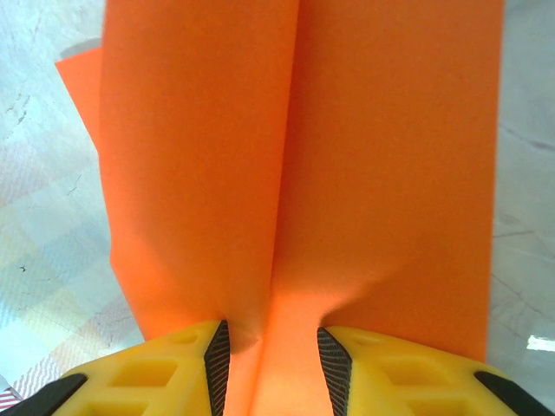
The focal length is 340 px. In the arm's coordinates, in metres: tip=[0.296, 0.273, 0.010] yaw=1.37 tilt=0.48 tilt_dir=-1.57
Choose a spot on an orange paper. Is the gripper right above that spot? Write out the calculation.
Orange paper: pixel (357, 225)
Spot straight below the gripper: (281, 333)
Gap right in the picture ~ 0.016 m
Gap up in the picture ~ 0.040 m
Picture right, in the arm's axes = (cos(yaw), sin(yaw)) = (cos(1.37), sin(1.37)) = (0.199, 0.980)
Picture up, in the arm's axes = (-sin(yaw), cos(yaw)) = (-0.980, 0.199)
Move = gap right * picture right + gap up * picture up = 0.016 * (0.199, 0.980) + 0.040 * (-0.980, 0.199) = (-0.036, 0.024) m
Goal = tip + move = (0.296, 0.273) + (-0.036, 0.024) = (0.260, 0.297) m
Length of the move = sqrt((-0.036)**2 + 0.024**2) = 0.043 m
Lined up (within 0.02 m)? 0.043 >= 0.02, so no
